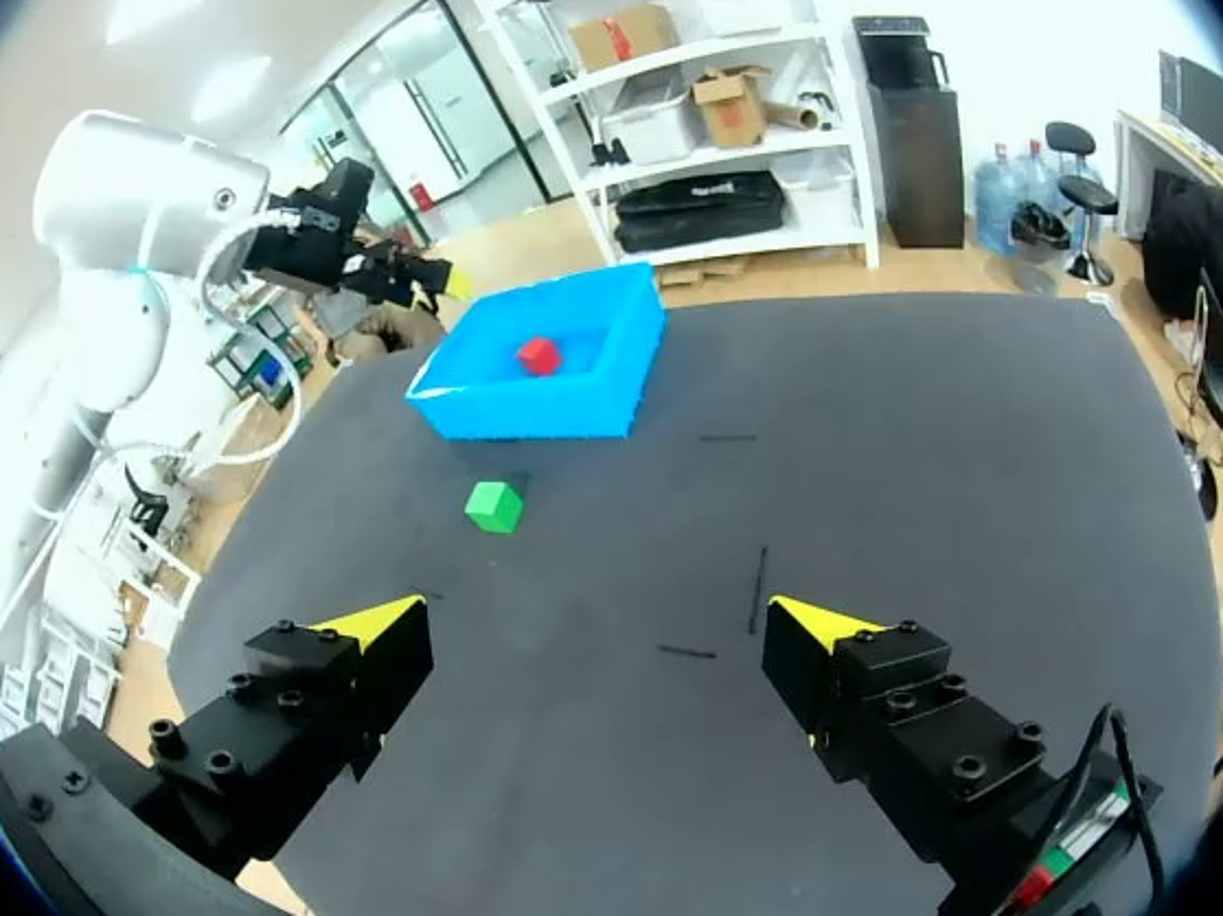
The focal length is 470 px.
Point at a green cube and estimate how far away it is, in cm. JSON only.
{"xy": [492, 507], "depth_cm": 35.0}
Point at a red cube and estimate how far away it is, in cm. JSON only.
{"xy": [538, 353], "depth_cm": 46.1}
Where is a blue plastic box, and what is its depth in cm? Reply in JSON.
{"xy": [597, 391], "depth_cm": 34.4}
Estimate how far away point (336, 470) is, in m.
0.547
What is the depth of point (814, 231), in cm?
153.7
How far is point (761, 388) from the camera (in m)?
0.364
